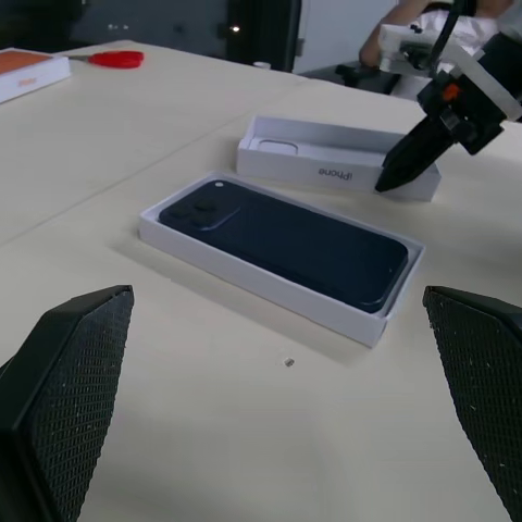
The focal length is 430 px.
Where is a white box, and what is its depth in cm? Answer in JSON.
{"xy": [208, 257], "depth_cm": 26.9}
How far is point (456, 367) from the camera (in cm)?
8.9
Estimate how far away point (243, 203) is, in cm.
30.8
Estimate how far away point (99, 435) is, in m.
0.08
